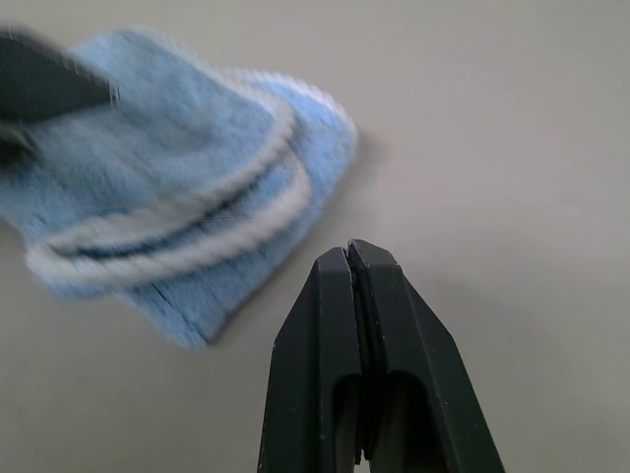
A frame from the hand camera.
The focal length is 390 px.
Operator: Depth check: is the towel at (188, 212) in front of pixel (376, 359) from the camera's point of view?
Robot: No
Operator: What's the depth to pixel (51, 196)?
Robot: About 141 mm
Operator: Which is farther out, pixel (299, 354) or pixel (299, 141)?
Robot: Pixel (299, 141)
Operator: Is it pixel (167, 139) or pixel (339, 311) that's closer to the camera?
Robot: Pixel (339, 311)
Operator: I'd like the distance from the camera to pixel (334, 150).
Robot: About 151 mm
